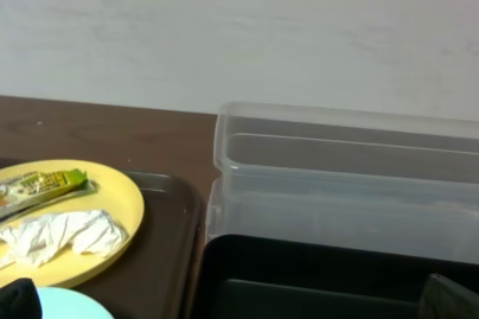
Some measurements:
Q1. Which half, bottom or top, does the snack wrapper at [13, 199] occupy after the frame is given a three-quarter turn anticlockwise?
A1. Top.

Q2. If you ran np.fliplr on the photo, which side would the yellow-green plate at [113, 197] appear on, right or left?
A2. Right.

